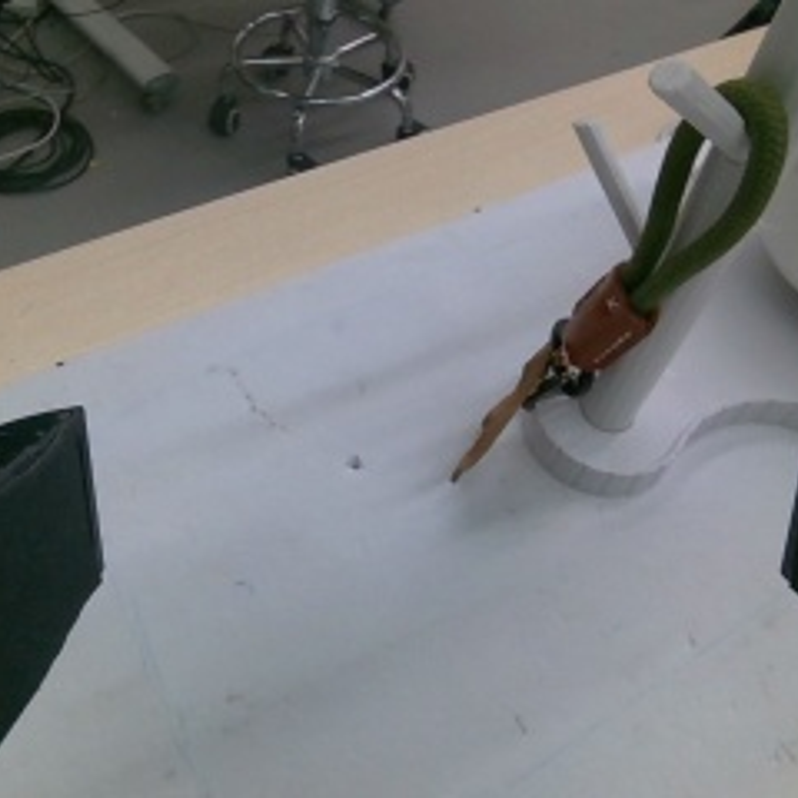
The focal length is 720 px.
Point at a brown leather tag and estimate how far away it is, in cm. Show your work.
Pixel: (606, 327)
Endpoints: (580, 300), (627, 347)
Size in the image = √((627 - 580)² + (347 - 300)²) = 66 px
Physical size ≈ 2.1 cm
Depth = focal length · physical size / size in the image = 720 · 2.1 / 66 = 22.9 cm
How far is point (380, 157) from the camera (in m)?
0.393
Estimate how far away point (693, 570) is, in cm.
25.1
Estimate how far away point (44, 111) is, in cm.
134.6
